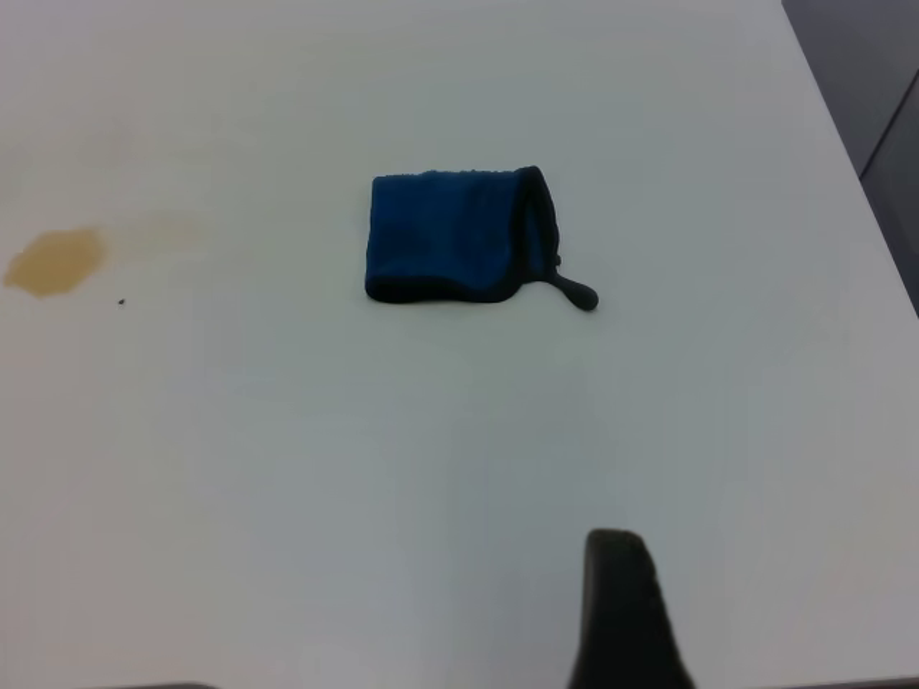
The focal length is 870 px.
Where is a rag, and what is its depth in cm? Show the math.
Pixel: (453, 237)
Opposite edges: (370, 230), (558, 238)
Span in pixels = √((558 - 370)² + (238 - 230)²) = 188 px
True span ≈ 12.5 cm
Distance from the camera = focal length × true span / span in pixels = 870 × 12.5 / 188 = 57.8 cm
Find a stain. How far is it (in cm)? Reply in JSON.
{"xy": [56, 261], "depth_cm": 58.8}
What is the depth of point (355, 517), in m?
0.484
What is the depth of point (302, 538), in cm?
47.8
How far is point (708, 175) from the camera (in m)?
0.623
